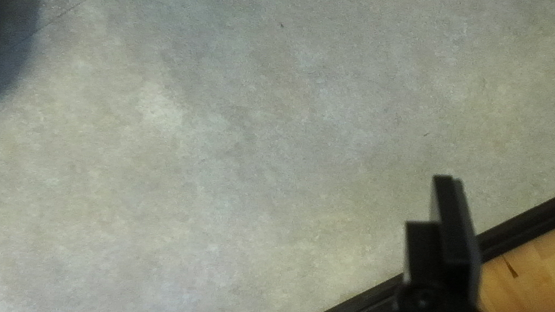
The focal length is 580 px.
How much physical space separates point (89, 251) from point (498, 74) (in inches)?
13.62

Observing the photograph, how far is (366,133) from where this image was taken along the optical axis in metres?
0.43

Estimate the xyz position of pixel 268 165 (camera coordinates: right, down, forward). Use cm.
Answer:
(-0.6, 0.7, 44.3)

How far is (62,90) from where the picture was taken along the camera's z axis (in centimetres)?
43.7

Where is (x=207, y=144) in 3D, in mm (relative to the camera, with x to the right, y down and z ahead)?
(-51, -9, 442)

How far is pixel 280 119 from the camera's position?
1.406 ft

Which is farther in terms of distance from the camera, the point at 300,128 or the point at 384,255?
the point at 384,255

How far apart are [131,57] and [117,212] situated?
12.5cm

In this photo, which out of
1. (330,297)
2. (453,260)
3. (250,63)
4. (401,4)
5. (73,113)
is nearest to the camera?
(453,260)

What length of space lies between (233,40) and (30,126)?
16.4cm

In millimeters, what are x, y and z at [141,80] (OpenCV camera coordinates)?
(-95, -54, 428)

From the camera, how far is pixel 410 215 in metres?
0.45

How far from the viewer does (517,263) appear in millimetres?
465

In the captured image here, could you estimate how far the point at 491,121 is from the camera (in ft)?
1.35

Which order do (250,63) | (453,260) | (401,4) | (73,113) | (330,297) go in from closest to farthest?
1. (453,260)
2. (401,4)
3. (250,63)
4. (73,113)
5. (330,297)

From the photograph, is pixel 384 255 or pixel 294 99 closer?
pixel 294 99

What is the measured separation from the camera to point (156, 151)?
0.45m

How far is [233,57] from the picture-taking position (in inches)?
16.32

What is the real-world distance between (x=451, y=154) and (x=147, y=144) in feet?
0.75

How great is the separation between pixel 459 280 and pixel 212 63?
334mm

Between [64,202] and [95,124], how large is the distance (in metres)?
0.07

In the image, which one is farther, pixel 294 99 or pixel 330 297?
pixel 330 297

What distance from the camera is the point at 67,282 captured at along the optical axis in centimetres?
50.0
